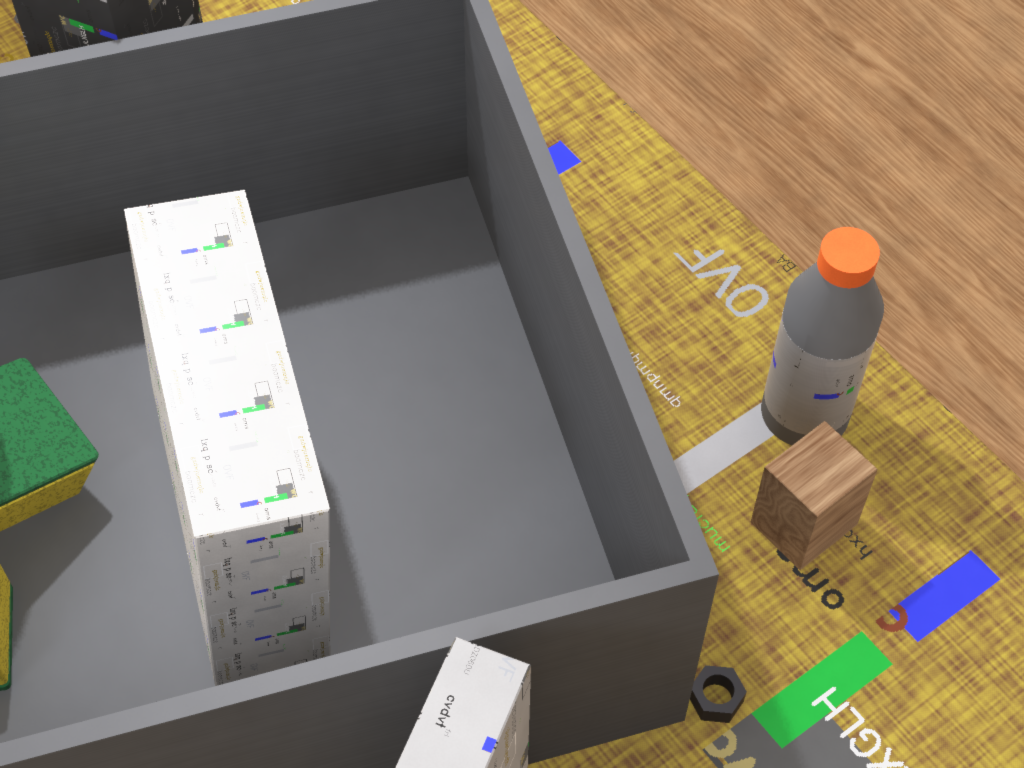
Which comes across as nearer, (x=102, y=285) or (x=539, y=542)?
(x=539, y=542)

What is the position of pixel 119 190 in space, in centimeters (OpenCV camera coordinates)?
(-23.5, -11.6, 100.5)

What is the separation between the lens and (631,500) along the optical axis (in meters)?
0.837

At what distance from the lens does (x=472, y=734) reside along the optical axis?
68.7 cm

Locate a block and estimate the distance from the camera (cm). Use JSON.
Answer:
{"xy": [812, 494], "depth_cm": 89.0}

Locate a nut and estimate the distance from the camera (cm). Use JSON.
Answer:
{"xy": [723, 680], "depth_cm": 89.0}

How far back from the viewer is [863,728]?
0.884m

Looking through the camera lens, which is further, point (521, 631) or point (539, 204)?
point (539, 204)

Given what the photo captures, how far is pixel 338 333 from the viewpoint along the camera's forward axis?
3.342ft

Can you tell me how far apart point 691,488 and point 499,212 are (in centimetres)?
20.2

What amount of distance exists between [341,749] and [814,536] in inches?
11.24

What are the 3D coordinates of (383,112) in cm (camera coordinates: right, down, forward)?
(-7.8, -16.4, 101.6)

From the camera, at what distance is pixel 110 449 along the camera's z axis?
973 mm

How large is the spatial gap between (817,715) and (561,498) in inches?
7.32

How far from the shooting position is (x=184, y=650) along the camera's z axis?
90.4cm

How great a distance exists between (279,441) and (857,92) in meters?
1.619

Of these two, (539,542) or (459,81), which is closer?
(539,542)

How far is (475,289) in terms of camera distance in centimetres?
103.7

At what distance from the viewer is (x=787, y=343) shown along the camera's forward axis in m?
0.915
